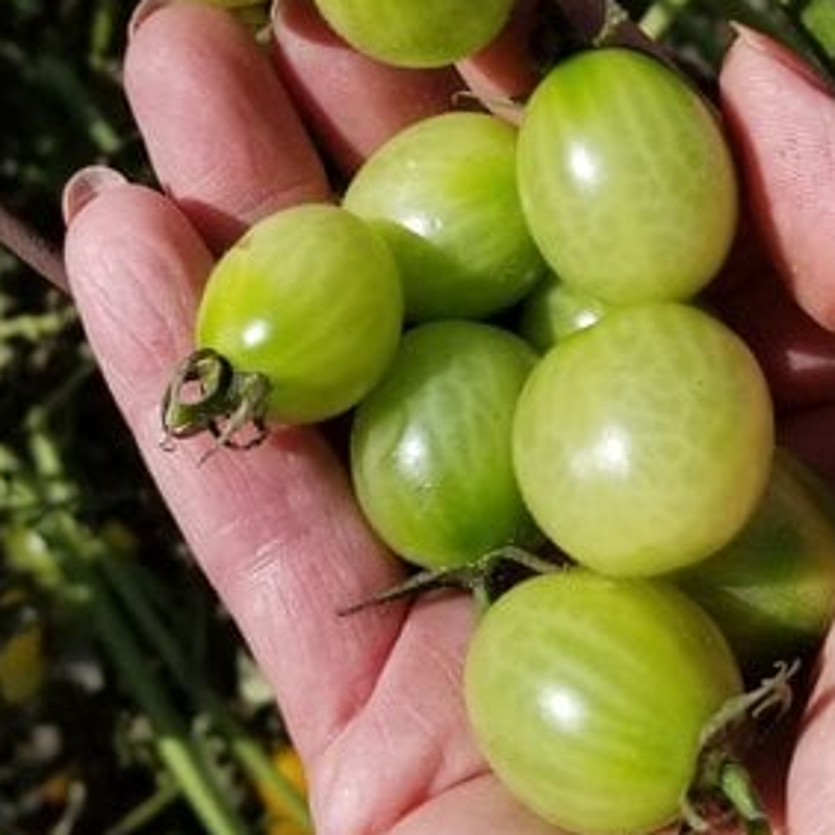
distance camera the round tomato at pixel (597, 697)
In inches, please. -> Close to 12.2 in.
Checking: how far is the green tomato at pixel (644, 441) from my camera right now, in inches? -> That's 12.4 in.
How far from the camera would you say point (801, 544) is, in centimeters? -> Around 33.5 cm.
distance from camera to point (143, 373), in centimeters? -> About 35.0 cm from the camera.
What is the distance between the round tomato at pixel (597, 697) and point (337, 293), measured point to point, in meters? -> They're about 0.049 m apart.
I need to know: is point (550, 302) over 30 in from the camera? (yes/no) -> No
